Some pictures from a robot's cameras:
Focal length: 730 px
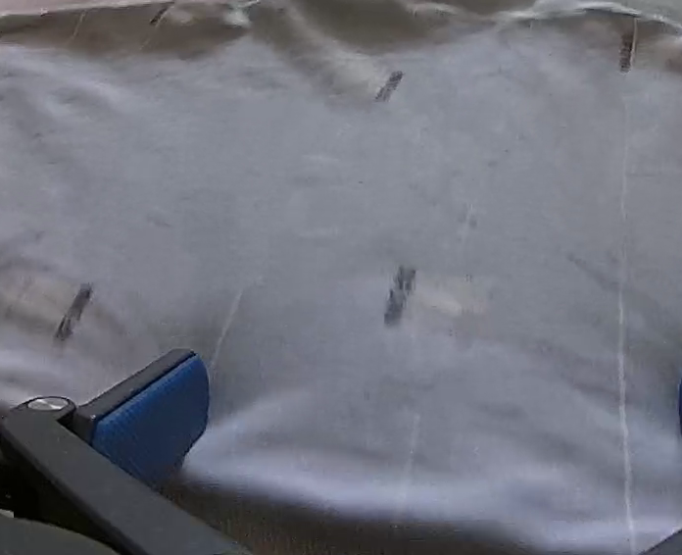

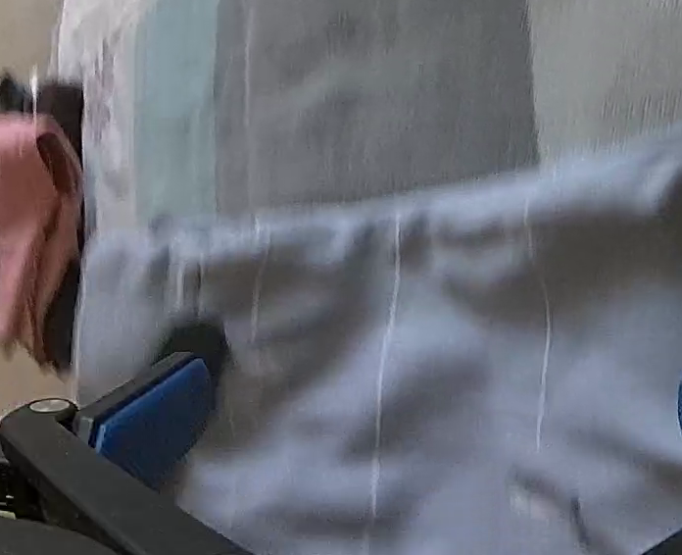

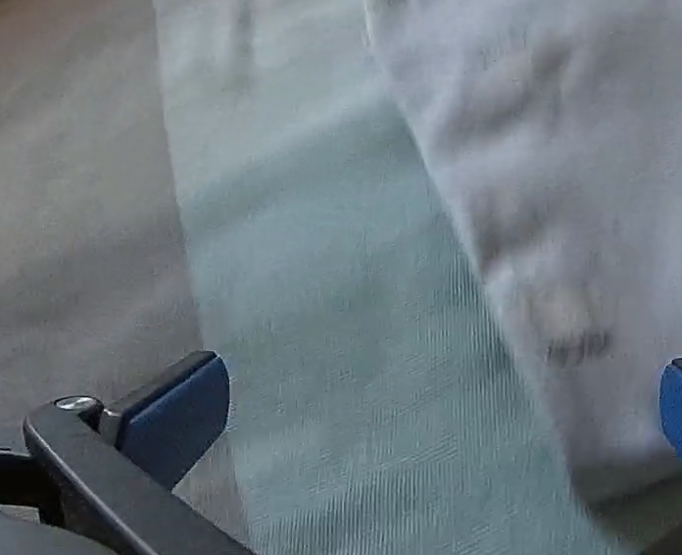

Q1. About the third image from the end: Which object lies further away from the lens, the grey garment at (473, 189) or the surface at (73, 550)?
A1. The grey garment at (473, 189).

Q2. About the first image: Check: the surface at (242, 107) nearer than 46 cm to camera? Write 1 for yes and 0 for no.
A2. 1

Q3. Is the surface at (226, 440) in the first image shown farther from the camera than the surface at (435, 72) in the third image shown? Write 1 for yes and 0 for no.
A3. 0

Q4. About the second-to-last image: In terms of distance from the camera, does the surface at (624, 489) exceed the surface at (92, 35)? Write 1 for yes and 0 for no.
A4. 0

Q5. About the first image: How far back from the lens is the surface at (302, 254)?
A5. 18.2 cm.

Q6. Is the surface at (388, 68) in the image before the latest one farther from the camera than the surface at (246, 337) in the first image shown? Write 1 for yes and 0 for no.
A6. 1

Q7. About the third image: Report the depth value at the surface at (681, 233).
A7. 16.4 cm.

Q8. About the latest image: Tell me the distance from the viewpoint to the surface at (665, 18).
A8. 21.1 cm.

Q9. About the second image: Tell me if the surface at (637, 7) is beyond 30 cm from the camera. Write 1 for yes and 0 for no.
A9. 0

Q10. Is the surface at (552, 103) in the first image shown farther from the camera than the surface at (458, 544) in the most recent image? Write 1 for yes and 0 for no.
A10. 1

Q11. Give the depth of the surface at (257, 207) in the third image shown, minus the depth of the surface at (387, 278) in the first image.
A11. 7.2 cm.

